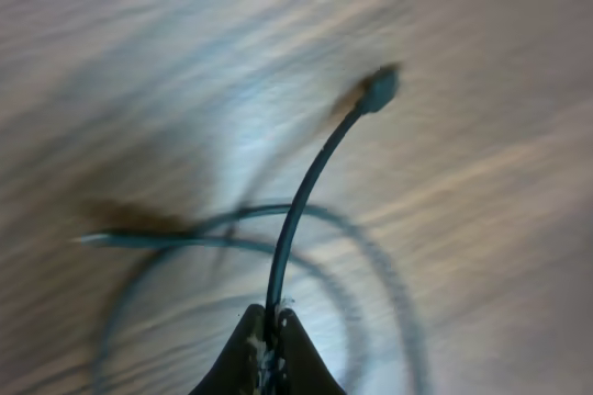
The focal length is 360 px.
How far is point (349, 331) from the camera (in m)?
0.185
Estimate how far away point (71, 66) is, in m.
0.143
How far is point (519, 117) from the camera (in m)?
0.195
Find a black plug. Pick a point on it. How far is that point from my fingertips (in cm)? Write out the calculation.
Where the fingertips would meet: at (272, 324), depth ≈ 9.5 cm
Black plug: at (380, 86), depth ≈ 17.3 cm
Forward = object depth - fingertip depth = 17.3 - 9.5 = 7.8 cm
Right of the fingertips ≈ 5.2 cm
Down from the fingertips ≈ -8.8 cm
Straight-line distance = sqrt(forward^2 + right^2 + down^2) = sqrt(7.8^2 + 5.2^2 + (-8.8)^2) = 12.9 cm
